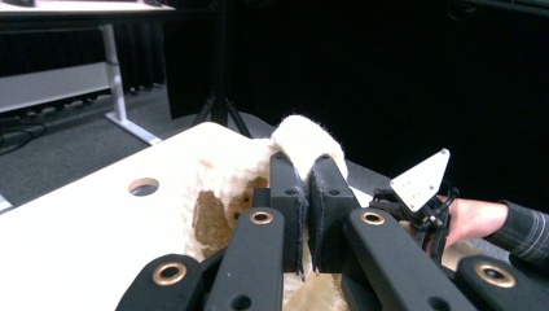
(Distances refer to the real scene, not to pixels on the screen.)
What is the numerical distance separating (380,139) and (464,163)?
11.81 inches

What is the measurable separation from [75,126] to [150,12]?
0.920 m

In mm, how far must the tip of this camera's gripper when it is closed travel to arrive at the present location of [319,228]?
35

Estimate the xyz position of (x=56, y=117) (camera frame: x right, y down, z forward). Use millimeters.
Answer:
(-1388, -245, 1771)

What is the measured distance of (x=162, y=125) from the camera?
1889 millimetres

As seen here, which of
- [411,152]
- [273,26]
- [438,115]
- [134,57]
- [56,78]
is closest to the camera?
[438,115]

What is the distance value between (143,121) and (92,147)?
1.247ft

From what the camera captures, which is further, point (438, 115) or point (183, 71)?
point (183, 71)

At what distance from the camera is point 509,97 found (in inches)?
33.44

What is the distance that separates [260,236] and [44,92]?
2122mm

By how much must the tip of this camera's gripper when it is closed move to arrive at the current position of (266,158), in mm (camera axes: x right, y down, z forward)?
(-13, -6, 8)

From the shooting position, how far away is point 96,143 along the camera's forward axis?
1629 mm

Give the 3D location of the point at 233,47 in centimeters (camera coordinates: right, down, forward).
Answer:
(-20.9, -55.3, 143.2)

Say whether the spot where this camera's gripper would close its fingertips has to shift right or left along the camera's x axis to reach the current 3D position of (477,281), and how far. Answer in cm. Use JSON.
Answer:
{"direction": "right", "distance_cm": 2.9}

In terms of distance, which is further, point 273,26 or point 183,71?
point 183,71

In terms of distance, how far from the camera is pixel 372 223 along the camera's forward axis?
7.0cm

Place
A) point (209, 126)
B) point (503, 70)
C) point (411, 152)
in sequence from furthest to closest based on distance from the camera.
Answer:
point (411, 152), point (503, 70), point (209, 126)

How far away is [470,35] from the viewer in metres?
0.848

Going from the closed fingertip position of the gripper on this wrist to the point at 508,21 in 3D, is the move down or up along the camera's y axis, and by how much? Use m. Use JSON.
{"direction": "up", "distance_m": 0.387}

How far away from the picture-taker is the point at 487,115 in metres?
0.898

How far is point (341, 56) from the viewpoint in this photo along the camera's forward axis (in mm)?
1108

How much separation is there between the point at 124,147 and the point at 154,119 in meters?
0.346

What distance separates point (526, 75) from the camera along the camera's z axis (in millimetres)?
810

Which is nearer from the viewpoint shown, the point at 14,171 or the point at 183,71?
the point at 14,171

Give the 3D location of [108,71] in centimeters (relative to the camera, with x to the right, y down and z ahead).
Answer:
(-103.1, -51.9, 172.9)

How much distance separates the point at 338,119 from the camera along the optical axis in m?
1.211

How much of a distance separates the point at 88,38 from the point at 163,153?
1.666m
